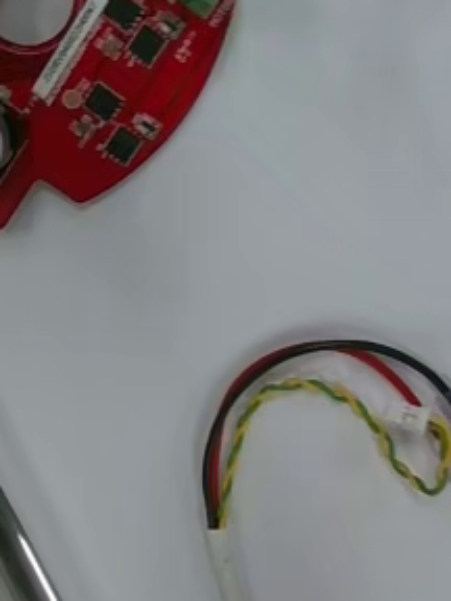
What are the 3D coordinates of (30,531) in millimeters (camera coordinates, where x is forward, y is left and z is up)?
(186, 45, -54)

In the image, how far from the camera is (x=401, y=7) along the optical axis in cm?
15.9

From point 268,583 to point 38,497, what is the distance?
56 mm

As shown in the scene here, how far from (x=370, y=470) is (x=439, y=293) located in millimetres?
40

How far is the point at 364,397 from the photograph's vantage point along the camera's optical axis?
17.2 cm

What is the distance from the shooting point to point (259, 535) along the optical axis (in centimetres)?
18.1

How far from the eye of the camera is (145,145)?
166 mm

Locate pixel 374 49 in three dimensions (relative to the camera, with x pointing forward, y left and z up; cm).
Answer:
(16.0, -2.8, 4.7)

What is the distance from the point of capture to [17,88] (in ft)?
0.528

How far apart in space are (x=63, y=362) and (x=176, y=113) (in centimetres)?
5.7

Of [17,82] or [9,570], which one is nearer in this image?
[17,82]

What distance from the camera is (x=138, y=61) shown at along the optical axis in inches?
6.32

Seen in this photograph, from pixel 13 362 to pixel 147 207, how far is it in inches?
1.78

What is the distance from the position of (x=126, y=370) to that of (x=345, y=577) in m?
0.067

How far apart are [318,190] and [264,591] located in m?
0.090

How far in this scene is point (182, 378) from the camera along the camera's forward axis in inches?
6.91

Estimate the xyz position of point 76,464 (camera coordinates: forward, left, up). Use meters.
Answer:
(0.182, 0.034, -0.037)

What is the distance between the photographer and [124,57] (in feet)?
0.525

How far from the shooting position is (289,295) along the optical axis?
6.70 inches
